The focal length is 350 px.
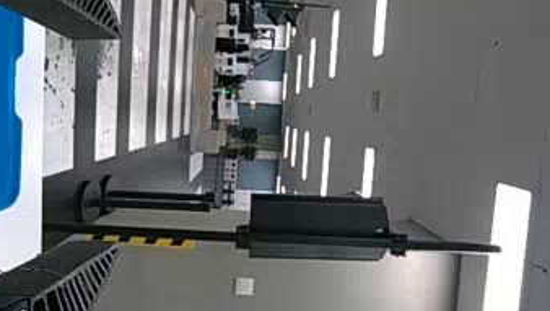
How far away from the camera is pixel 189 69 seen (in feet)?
20.064

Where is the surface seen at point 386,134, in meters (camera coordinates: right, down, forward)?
(1.275, -0.249, 4.153)

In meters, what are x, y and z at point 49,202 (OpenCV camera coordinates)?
(-1.308, 0.275, 1.955)

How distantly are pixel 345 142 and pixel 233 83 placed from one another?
5493mm

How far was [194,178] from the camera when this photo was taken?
7.697 m

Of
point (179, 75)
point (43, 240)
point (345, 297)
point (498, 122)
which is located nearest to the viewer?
point (43, 240)

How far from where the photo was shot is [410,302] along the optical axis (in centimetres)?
264.1

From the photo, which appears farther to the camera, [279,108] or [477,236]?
[279,108]

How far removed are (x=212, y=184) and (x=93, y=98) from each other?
880.7cm

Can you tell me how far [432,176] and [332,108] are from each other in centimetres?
371.6

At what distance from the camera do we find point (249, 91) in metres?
12.472

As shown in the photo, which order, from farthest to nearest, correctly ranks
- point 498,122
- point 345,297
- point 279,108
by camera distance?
point 279,108
point 345,297
point 498,122

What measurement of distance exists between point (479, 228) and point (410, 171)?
3.601ft

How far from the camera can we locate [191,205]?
2499mm

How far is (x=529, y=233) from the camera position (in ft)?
6.626

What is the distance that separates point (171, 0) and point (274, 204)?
12.282ft

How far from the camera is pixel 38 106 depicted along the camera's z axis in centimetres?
59.6

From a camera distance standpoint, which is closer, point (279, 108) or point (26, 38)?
point (26, 38)

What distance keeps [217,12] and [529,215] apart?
6066 mm

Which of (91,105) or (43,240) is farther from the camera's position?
(91,105)

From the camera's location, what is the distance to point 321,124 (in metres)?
7.438

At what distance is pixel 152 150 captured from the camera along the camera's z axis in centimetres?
407.3

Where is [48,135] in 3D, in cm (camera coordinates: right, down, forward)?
(-127.9, -10.9, 188.2)
